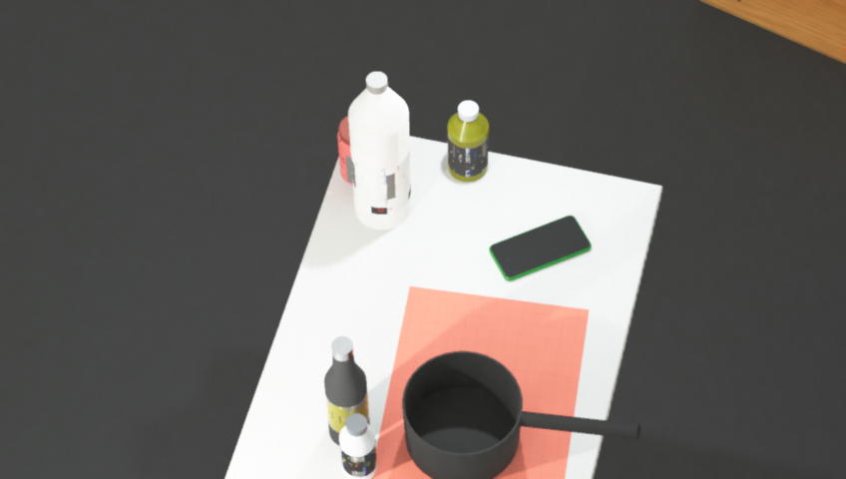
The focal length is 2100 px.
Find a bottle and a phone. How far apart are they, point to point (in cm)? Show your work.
Bottle: at (344, 387), depth ≈ 289.1 cm
Phone: at (540, 247), depth ≈ 320.1 cm
Gap in the image plane ≈ 34.5 cm
Depth gap = 320.1 - 289.1 = 31.0 cm
Straight-line distance = √(gap in the image plane² + depth gap²) = √(34.5² + 31.0²) = 46.4 cm
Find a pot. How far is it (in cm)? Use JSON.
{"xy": [477, 417], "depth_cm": 303.7}
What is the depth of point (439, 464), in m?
2.936
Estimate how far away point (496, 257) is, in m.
3.192
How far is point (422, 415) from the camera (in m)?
3.040
